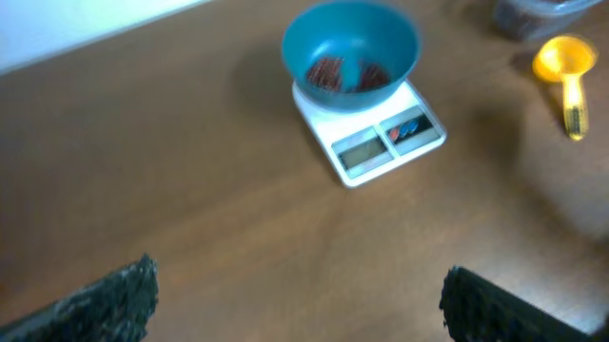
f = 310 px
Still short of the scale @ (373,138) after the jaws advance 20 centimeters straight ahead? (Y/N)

Y.

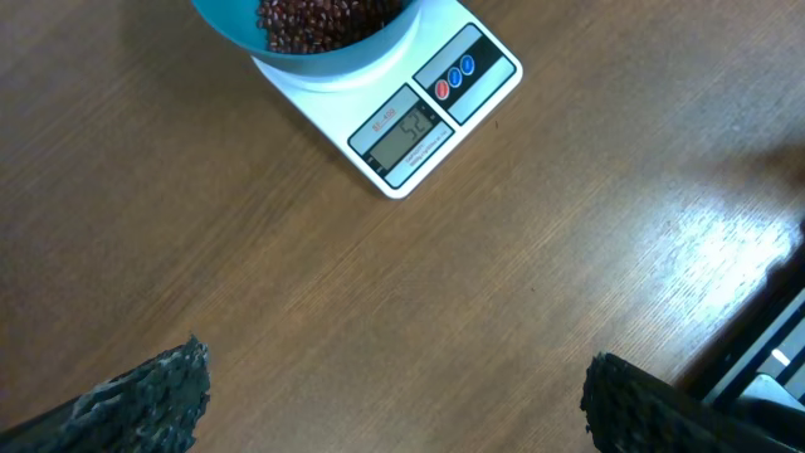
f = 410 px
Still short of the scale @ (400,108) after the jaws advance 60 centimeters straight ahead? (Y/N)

N.

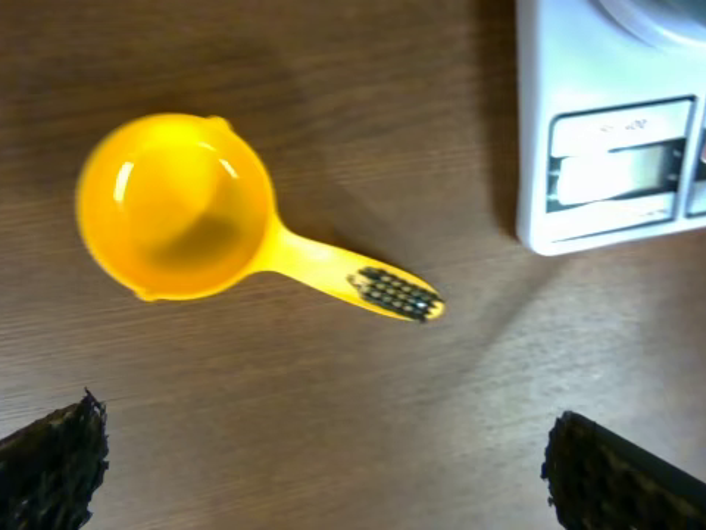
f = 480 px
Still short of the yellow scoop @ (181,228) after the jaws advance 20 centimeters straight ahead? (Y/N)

N.

